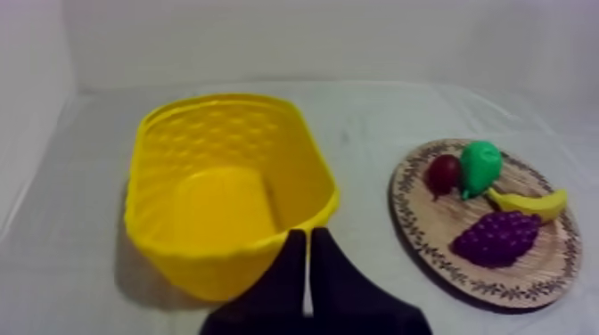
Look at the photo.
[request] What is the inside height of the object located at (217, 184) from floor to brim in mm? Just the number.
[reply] 111
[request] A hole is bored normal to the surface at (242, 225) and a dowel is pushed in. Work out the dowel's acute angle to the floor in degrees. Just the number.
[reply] 90
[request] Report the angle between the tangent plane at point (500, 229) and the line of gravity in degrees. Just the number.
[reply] 74
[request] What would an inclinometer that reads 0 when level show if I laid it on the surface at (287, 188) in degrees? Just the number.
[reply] 67
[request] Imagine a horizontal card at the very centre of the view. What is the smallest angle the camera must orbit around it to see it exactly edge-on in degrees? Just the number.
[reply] 42
